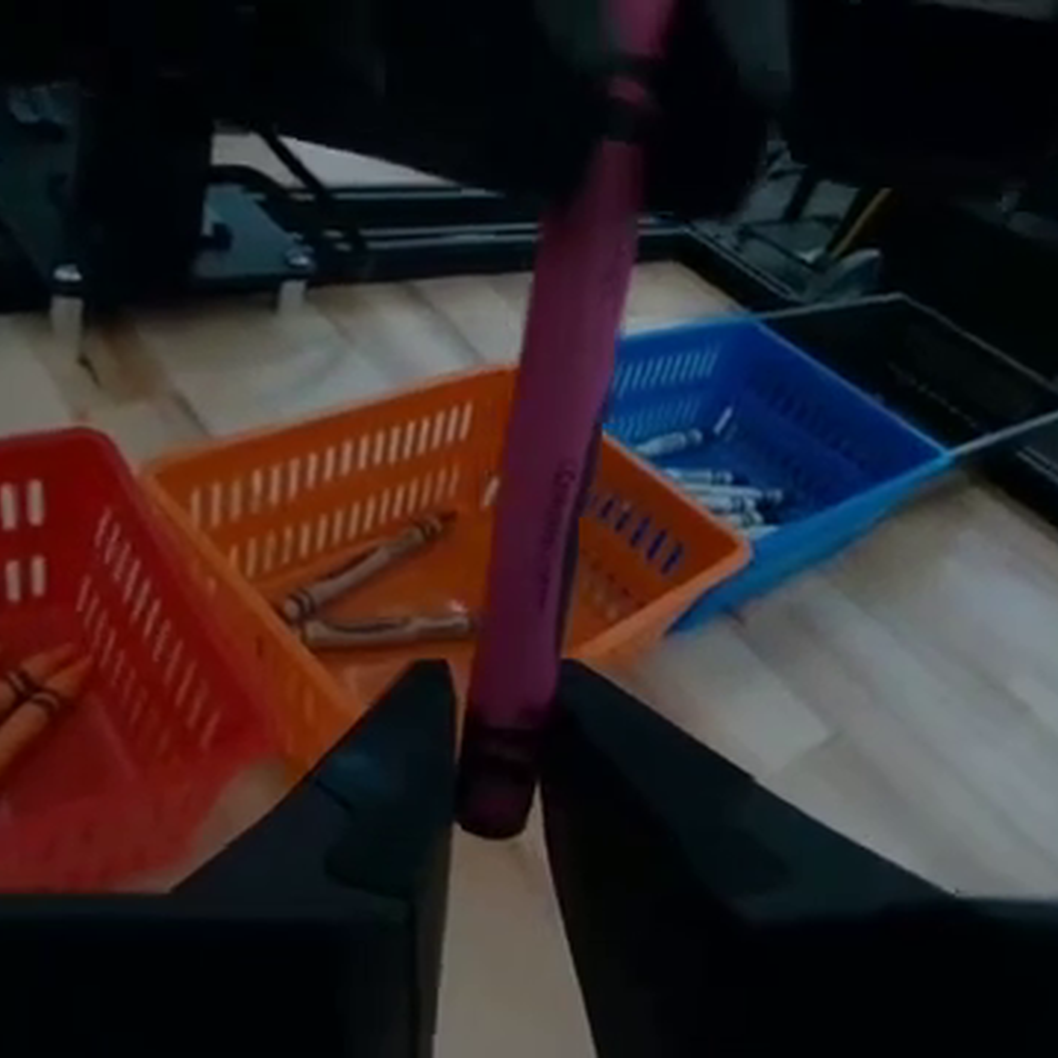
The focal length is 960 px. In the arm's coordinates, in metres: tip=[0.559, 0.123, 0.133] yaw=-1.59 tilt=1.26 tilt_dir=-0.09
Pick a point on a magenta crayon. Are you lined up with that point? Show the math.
Magenta crayon: pixel (545, 442)
Going straight down, the gripper lands at: (494, 694)
Gap right in the image ≈ -0.006 m (measured parallel to the ground, though from here the point appears right of the landing spot)
Gap up in the image ≈ -0.002 m
Image right, in the arm's axes = (cos(yaw), sin(yaw)) = (cos(-1.59), sin(-1.59)) = (-0.019, -1.000)
Image up, in the arm's axes = (-sin(yaw), cos(yaw)) = (1.000, -0.019)
Move = gap right × image right + gap up × image up = -0.006 × (-0.019, -1.000) + (-0.002) × (1.000, -0.019) = (-0.002, 0.006) m
Goal = tip + move = (0.559, 0.123) + (-0.002, 0.006) = (0.557, 0.129) m
Length of the move = √((-0.002)² + 0.006²) = 0.006 m
Lined up (within 0.02 m)? 0.006 < 0.02, so yes
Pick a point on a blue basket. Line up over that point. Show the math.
Blue basket: pixel (774, 415)
Going straight down, the gripper lands at: (494, 694)
Gap right in the image ≈ 0.185 m
Gap up in the image ≈ 0.297 m
Image right, in the arm's axes = (cos(yaw), sin(yaw)) = (cos(-1.59), sin(-1.59)) = (-0.019, -1.000)
Image up, in the arm's axes = (-sin(yaw), cos(yaw)) = (1.000, -0.019)
Move = gap right × image right + gap up × image up = 0.185 × (-0.019, -1.000) + 0.297 × (1.000, -0.019) = (0.293, -0.191) m
Goal = tip + move = (0.559, 0.123) + (0.293, -0.191) = (0.852, -0.068) m
Length of the move = √(0.293² + (-0.191)²) = 0.350 m
Already lined up (within 0.02 m)? 0.350 ≥ 0.02, so no
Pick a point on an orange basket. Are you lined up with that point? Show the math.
Orange basket: pixel (421, 501)
Going straight down, the gripper lands at: (494, 694)
Gap right in the image ≈ 0.022 m (measured parallel to the ground, though from here the point appears left of the landing spot)
Gap up in the image ≈ 0.199 m
Image right, in the arm's axes = (cos(yaw), sin(yaw)) = (cos(-1.59), sin(-1.59)) = (-0.019, -1.000)
Image up, in the arm's axes = (-sin(yaw), cos(yaw)) = (1.000, -0.019)
Move = gap right × image right + gap up × image up = 0.022 × (-0.019, -1.000) + 0.199 × (1.000, -0.019) = (0.199, -0.026) m
Goal = tip + move = (0.559, 0.123) + (0.199, -0.026) = (0.758, 0.097) m
Length of the move = √(0.199² + (-0.026)²) = 0.201 m
Lined up (within 0.02 m)? 0.201 ≥ 0.02, so no
